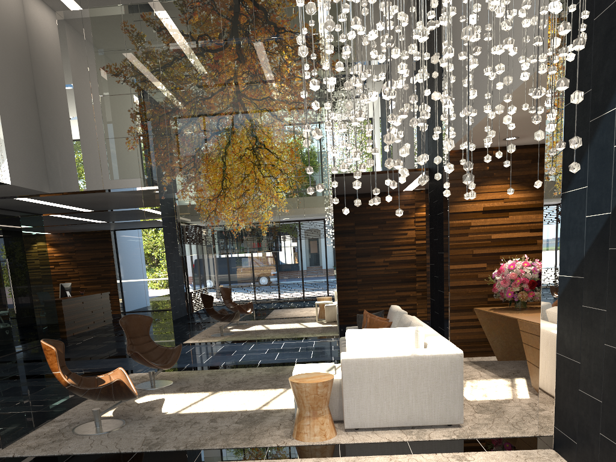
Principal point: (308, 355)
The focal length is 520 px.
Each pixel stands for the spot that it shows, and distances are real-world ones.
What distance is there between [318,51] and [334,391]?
16.6 feet

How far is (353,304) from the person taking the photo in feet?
37.9

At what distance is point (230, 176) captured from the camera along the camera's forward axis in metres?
7.44

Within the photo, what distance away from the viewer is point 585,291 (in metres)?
3.30

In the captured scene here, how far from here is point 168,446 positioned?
4460 mm

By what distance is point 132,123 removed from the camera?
7.36 m

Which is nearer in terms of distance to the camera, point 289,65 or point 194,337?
point 289,65

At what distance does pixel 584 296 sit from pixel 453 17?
4658 millimetres

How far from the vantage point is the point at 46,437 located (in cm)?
488

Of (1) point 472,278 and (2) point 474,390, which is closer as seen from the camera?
(2) point 474,390

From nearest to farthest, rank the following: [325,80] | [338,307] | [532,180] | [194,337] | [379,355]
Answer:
[325,80], [379,355], [532,180], [194,337], [338,307]

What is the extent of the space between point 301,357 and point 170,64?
4540mm

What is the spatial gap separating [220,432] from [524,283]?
393 centimetres

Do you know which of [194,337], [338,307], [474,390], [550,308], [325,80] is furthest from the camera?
[338,307]

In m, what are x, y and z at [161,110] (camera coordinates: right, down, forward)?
(-2.06, -3.45, 7.31)

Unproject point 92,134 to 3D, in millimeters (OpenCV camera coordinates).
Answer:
(-3438, -3536, 8292)

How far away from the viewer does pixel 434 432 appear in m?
4.40

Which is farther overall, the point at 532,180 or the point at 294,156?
the point at 294,156

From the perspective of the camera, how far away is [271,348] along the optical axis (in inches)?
347

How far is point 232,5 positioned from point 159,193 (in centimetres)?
269

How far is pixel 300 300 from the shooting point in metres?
8.65

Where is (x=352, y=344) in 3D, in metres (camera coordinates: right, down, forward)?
(0.40, -0.09, 4.62)

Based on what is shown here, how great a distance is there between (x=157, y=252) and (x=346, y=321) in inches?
351
